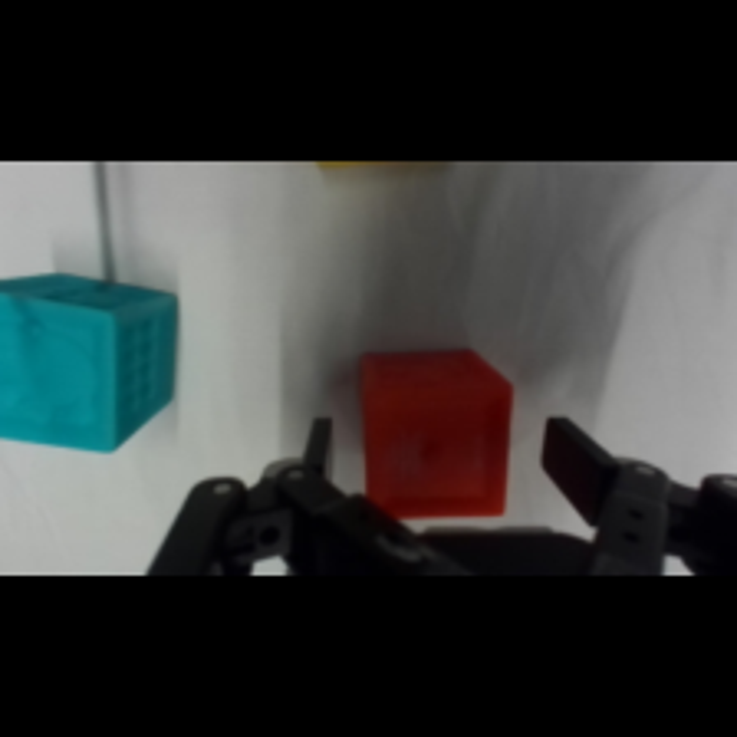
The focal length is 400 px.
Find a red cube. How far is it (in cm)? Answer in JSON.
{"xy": [435, 426], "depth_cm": 14.9}
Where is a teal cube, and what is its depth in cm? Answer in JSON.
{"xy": [87, 363], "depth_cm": 14.3}
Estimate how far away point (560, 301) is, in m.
0.186
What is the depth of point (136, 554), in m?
0.224
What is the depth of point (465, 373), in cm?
16.5
